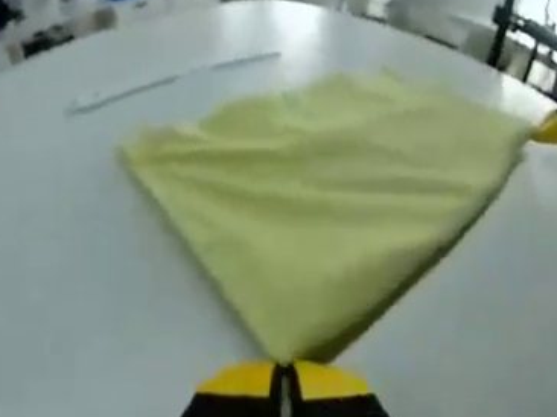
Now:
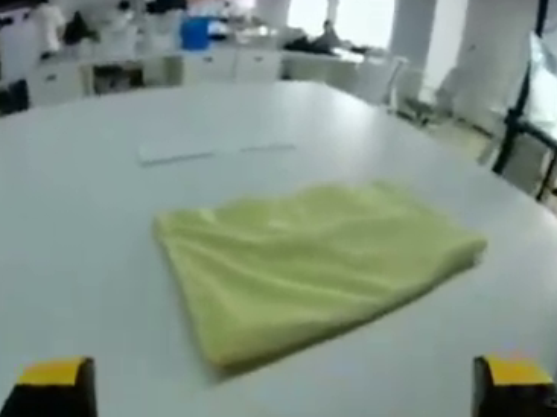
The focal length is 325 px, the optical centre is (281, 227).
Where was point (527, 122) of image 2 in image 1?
[520, 18]
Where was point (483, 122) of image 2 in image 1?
[441, 31]
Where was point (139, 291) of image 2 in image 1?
[108, 321]
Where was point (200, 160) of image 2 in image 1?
[157, 87]
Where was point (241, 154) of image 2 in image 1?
[211, 71]
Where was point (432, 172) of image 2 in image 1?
[446, 71]
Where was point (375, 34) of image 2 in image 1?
out of view
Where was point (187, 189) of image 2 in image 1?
[148, 125]
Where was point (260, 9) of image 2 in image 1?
out of view
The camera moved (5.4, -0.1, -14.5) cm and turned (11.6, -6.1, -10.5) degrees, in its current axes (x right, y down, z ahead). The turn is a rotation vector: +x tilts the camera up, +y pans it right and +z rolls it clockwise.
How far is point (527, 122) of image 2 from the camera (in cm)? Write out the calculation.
Match in image 1: (520, 18)
Lens distortion: too large to triangulate
Estimated depth ≈ 66.0 cm
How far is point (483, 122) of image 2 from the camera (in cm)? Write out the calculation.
Match in image 1: (441, 31)
Lens distortion: too large to triangulate
Estimated depth ≈ 388.5 cm
